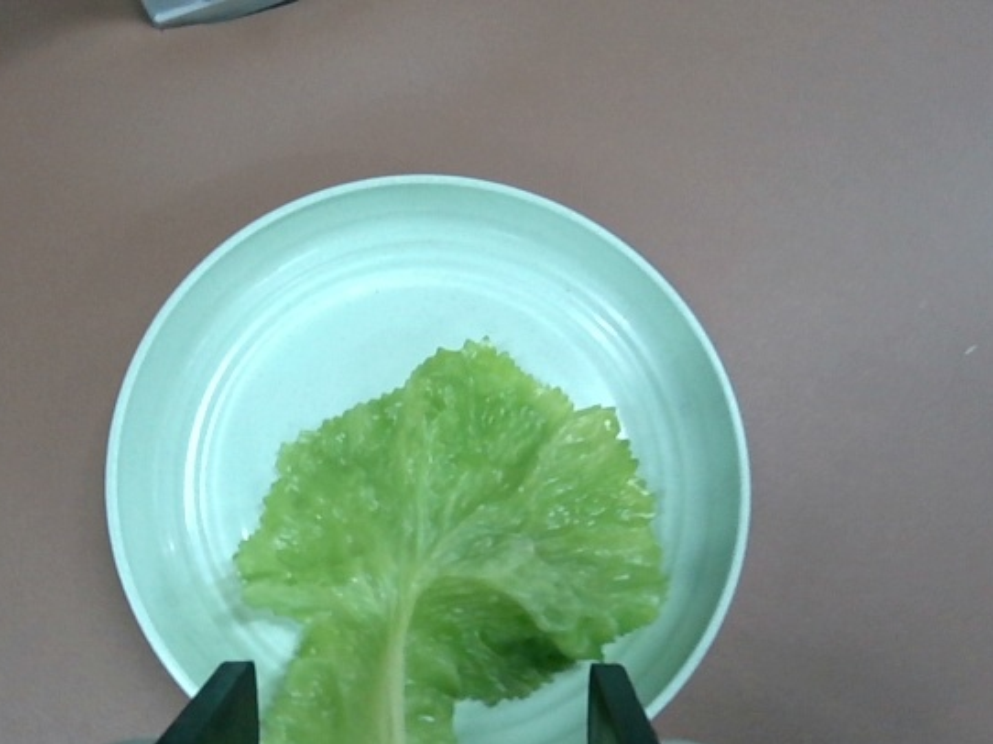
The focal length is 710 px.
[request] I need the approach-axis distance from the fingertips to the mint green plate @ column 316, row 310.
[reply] around 8.9 cm
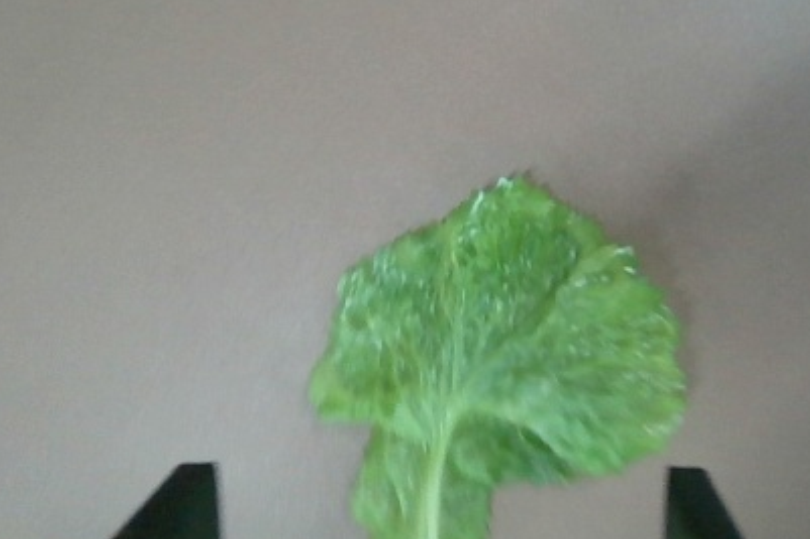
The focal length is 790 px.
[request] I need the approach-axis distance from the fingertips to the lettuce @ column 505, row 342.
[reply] around 11.3 cm
